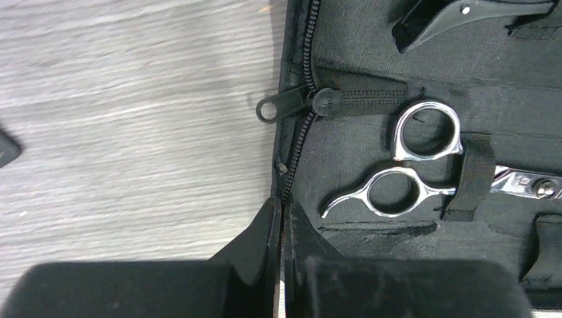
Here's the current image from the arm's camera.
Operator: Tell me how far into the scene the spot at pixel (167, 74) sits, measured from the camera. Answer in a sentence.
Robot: The camera is separated from the spot at pixel (167, 74) by 6 in.
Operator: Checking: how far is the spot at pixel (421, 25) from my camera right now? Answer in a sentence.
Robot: The camera sees the spot at pixel (421, 25) at a depth of 4 in.
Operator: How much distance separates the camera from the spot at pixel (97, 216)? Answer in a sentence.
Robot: In this image, the depth of the spot at pixel (97, 216) is roughly 7 in.
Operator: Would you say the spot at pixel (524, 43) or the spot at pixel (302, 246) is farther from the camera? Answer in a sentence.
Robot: Looking at the spot at pixel (524, 43) and the spot at pixel (302, 246), the one further back is the spot at pixel (524, 43).
